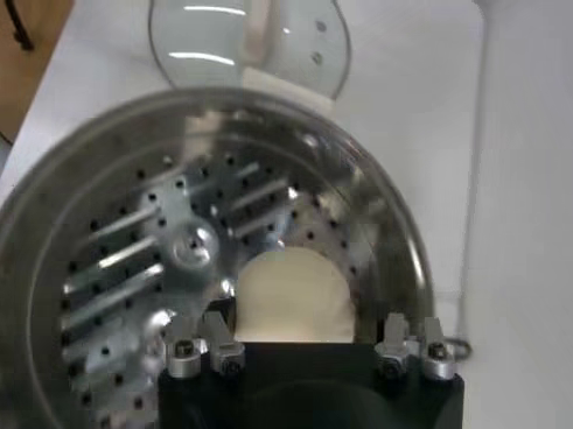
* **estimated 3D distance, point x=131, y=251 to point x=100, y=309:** 1.9in.
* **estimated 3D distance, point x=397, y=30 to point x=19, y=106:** 45.1in.
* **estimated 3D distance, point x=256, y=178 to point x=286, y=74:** 10.2in.
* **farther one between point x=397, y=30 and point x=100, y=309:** Point x=397, y=30.
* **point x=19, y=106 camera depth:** 45.6in.
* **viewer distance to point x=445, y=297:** 20.7in.
